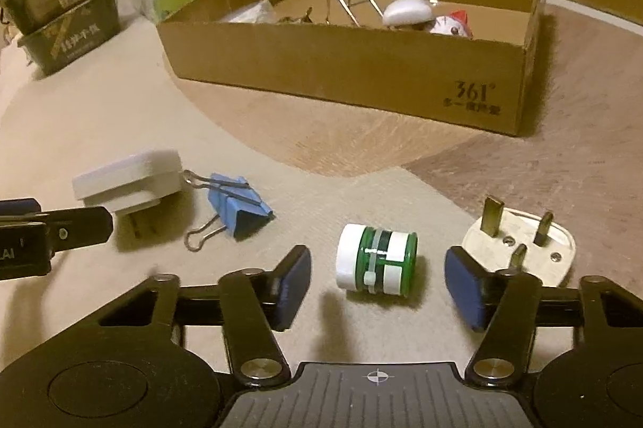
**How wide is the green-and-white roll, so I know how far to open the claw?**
Approx. 0.034 meters.

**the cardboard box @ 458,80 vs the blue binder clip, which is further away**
The cardboard box.

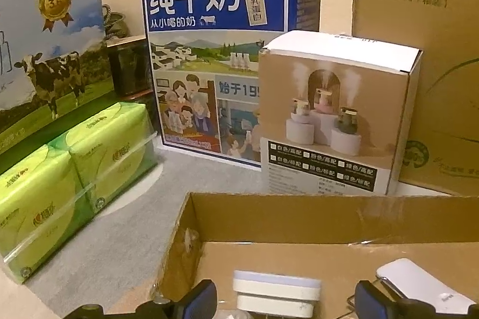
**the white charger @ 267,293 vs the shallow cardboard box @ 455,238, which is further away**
The shallow cardboard box.

